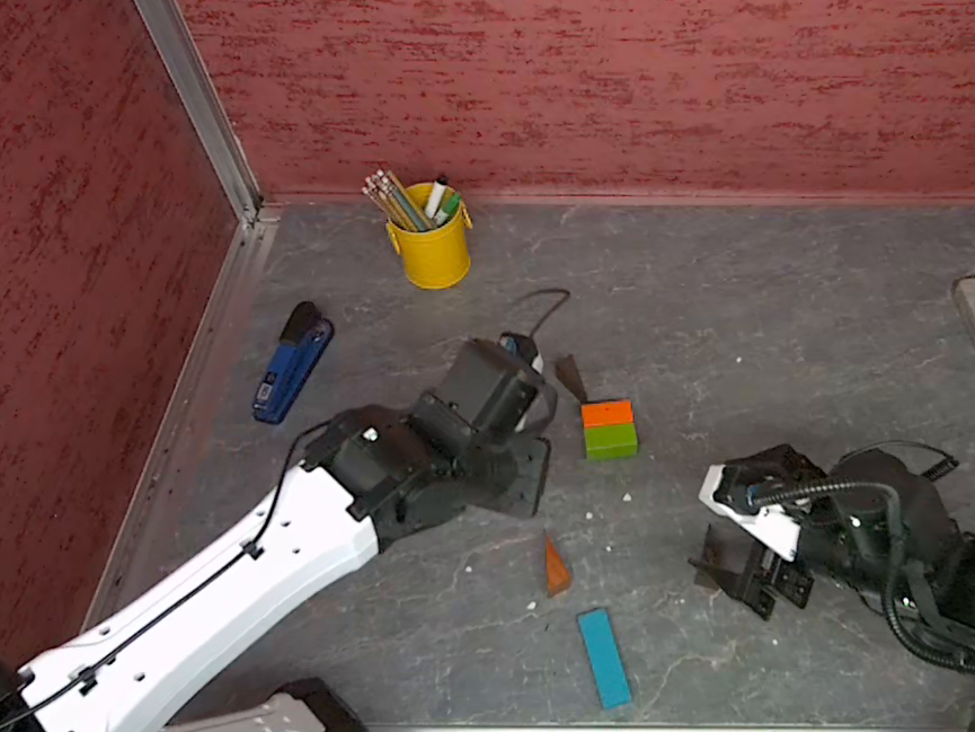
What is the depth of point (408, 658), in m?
0.827
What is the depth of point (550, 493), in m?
0.942
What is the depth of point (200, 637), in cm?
43.2
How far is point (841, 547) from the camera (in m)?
0.636
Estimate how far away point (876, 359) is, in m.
1.063
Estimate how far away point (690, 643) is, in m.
0.837
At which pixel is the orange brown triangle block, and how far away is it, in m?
(559, 575), 0.851 m
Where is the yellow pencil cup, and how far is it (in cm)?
(436, 256), 109.9 cm
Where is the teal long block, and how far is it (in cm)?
(599, 632), 83.4 cm
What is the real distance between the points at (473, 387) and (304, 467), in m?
0.122
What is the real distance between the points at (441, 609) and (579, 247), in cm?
52.6
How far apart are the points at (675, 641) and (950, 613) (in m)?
0.352
